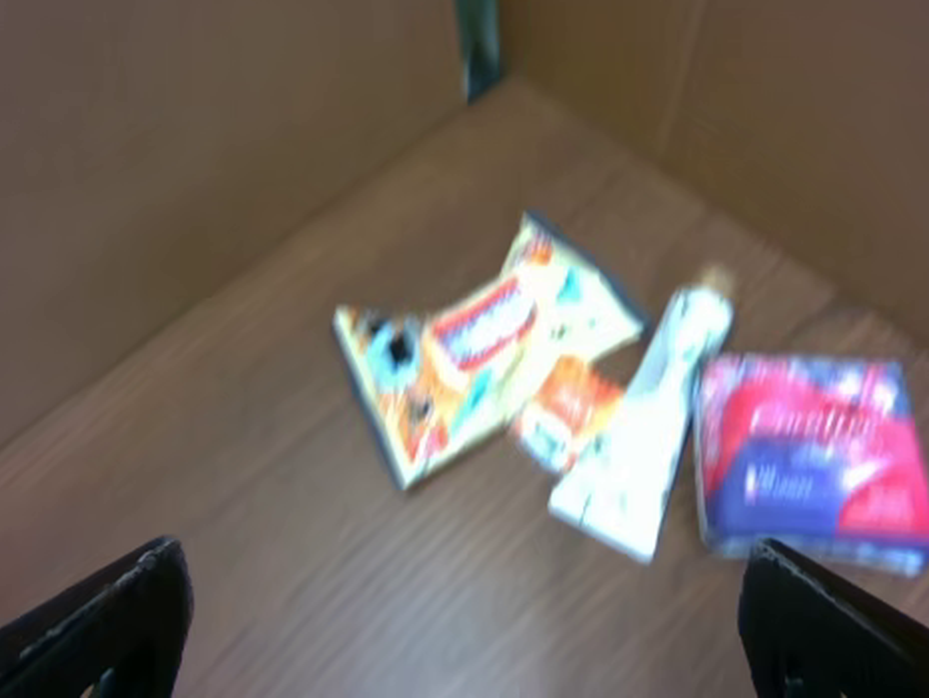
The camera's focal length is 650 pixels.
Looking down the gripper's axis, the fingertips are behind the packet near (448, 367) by 34.8 cm.
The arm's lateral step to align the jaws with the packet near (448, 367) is 1.2 cm to the left.
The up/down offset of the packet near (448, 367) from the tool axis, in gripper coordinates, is 14.5 cm down.
